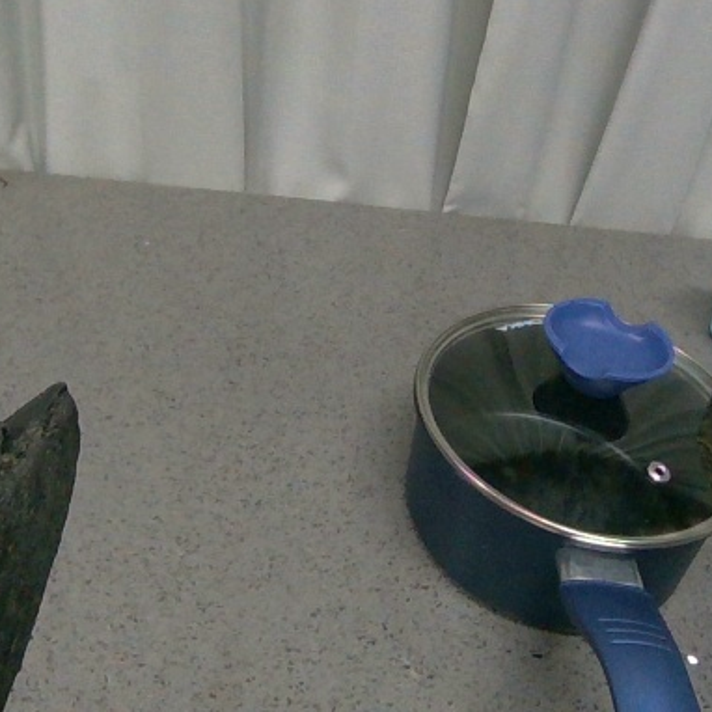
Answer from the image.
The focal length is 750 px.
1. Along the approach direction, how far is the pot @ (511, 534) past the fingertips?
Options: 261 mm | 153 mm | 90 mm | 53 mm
153 mm
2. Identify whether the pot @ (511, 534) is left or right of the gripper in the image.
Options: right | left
right
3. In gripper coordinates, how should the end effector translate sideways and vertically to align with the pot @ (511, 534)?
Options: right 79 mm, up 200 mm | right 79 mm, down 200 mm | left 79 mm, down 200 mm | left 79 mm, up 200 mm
right 79 mm, down 200 mm
